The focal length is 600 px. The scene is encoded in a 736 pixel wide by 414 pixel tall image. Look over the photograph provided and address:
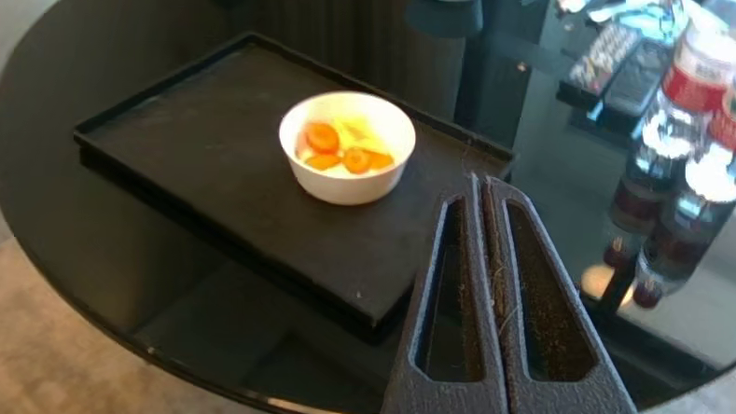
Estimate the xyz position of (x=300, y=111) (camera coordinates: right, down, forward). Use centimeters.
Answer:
(-6.1, -8.8, 56.5)

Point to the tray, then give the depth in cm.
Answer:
(208, 148), 58.7 cm

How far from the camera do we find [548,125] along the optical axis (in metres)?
0.64

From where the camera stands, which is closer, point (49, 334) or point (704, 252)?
point (704, 252)

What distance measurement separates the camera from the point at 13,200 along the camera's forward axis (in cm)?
54.2

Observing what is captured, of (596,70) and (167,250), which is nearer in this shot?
(167,250)

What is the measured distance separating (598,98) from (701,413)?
533mm

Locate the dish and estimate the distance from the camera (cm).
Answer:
(347, 148), 57.7 cm

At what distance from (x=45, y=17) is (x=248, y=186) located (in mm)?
398

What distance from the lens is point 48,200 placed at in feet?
1.78

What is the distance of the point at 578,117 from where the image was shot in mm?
654

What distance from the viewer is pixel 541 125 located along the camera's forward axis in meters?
0.64

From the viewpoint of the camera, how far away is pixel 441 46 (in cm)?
74.8

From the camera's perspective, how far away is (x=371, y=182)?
0.51 meters

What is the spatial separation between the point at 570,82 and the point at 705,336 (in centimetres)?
33.8

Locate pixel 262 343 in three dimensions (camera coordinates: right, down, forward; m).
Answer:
(-0.076, 0.100, 0.444)

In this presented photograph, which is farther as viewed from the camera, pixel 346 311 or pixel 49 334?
pixel 49 334

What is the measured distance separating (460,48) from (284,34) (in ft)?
0.71

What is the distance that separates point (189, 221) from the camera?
1.736 ft
